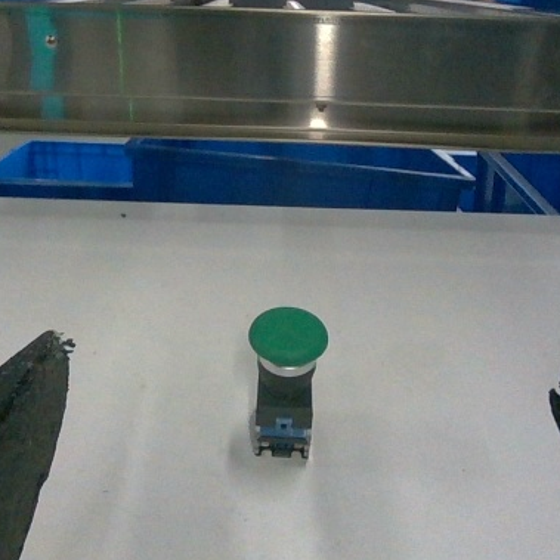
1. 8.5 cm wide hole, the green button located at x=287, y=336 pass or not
yes
